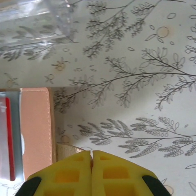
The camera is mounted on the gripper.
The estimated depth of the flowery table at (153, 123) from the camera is 14 cm.
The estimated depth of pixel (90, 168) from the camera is 7 cm.
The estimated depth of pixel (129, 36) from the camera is 14 cm.
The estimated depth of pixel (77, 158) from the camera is 8 cm.
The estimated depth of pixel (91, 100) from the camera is 15 cm.
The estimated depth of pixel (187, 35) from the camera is 13 cm.
